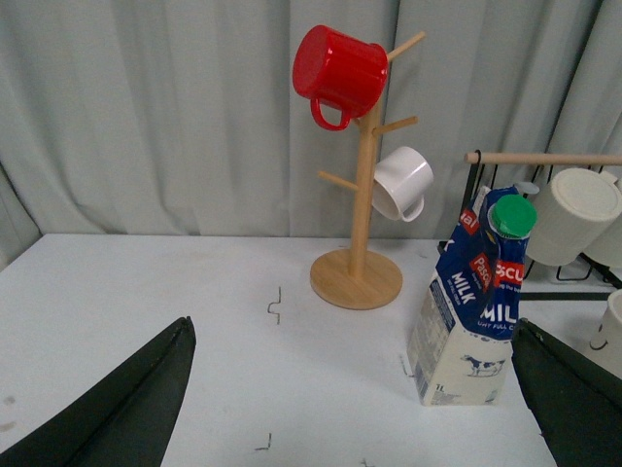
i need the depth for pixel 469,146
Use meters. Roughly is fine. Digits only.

0.53

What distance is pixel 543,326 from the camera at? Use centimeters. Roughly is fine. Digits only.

46

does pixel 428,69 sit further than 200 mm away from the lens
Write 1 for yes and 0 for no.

1

